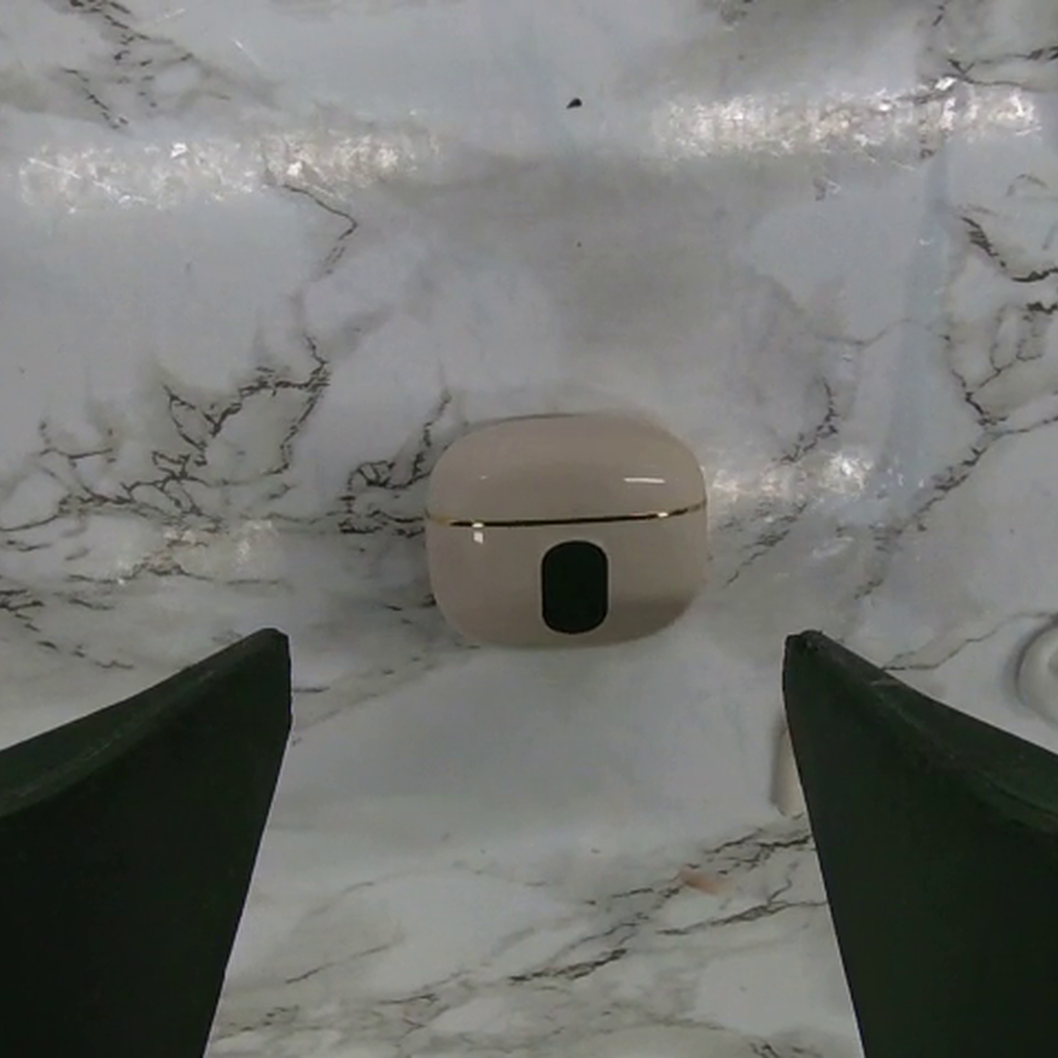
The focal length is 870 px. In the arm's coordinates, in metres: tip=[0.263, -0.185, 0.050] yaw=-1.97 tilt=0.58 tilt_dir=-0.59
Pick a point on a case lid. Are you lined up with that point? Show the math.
Case lid: at (547, 468)
Where the gripper would land: (531, 619)
Error right in the image ≈ 0.004 m
Error up in the image ≈ 0.028 m
Image right, in the arm's axes = (cos(yaw), sin(yaw)) = (cos(-1.97), sin(-1.97)) = (-0.389, -0.921)
Image up, in the arm's axes = (-sin(yaw), cos(yaw)) = (0.921, -0.389)
Move = error right × image right + error up × image up = 0.004 × (-0.389, -0.921) + 0.028 × (0.921, -0.389) = (0.024, -0.015) m
Target = tip + move = (0.263, -0.185) + (0.024, -0.015) = (0.287, -0.200) m
Distance to move = √(0.024² + (-0.015)²) = 0.028 m
Lined up (within 0.02 m)? 0.028 ≥ 0.02, so no
